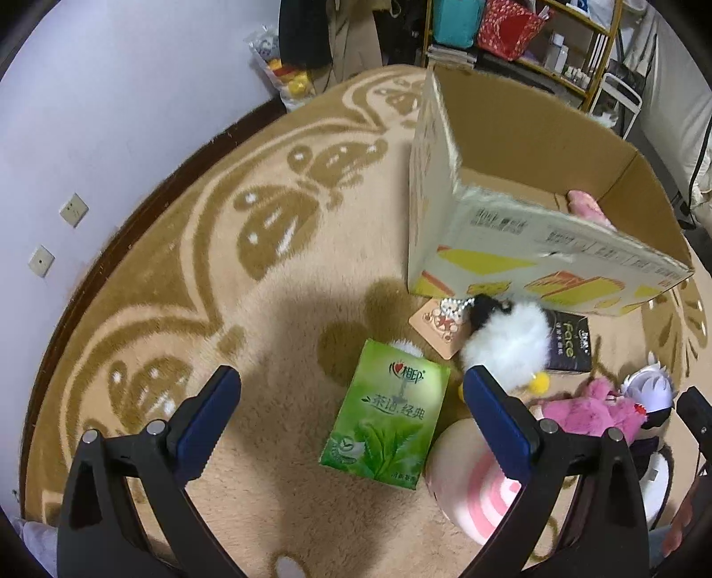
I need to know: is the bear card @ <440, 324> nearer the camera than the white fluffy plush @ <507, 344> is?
No
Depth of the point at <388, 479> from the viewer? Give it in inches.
Roughly 4.5 inches
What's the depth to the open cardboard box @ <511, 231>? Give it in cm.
Roughly 10.5 centimetres
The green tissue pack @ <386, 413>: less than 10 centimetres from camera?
No
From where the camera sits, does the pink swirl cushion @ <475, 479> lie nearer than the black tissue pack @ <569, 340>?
Yes
